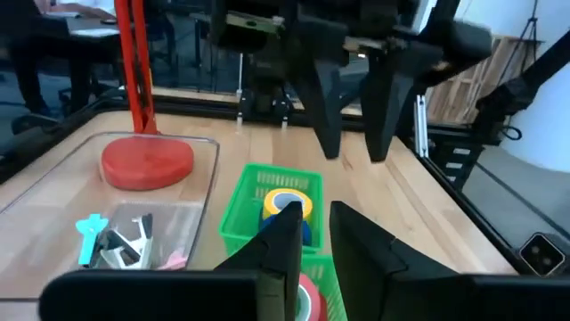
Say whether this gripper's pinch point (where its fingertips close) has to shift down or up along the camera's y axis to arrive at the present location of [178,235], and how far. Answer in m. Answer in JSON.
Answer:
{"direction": "down", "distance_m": 0.074}

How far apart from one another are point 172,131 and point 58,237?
320mm

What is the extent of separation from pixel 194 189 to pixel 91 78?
235.8 centimetres

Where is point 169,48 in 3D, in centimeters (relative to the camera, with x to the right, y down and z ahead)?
(-133.3, -129.8, 323.7)

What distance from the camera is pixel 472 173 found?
2749 millimetres

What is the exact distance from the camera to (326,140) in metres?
0.19

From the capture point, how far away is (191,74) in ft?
10.92

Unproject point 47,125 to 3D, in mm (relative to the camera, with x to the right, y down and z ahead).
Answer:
(-409, -65, 485)

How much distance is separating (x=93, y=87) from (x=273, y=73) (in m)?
2.39

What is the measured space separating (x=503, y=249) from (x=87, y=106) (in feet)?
2.68

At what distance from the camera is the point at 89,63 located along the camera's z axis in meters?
2.08

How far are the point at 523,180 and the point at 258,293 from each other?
11.567ft

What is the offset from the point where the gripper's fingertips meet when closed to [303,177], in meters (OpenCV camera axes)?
(0.013, 0.003, 0.326)

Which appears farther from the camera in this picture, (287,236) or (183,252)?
(183,252)

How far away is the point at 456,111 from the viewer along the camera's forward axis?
3823 mm

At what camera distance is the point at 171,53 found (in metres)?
3.26

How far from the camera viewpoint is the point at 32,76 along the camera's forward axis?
2.28m

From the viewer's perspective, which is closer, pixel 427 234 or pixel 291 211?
pixel 291 211

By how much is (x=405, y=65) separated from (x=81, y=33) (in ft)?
7.10

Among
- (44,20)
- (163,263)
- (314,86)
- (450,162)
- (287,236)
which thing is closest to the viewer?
(287,236)

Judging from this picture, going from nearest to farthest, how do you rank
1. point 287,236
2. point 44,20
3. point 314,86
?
point 287,236 → point 314,86 → point 44,20

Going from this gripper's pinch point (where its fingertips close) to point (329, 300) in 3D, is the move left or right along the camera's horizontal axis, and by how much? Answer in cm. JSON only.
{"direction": "right", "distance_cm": 3.5}

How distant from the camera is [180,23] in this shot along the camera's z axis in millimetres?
3111

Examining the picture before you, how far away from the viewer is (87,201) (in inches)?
15.75

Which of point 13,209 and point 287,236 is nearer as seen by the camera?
point 287,236

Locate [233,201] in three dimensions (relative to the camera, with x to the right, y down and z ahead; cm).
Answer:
(-6.6, 4.7, 35.3)

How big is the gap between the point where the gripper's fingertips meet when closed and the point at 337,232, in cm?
1.9
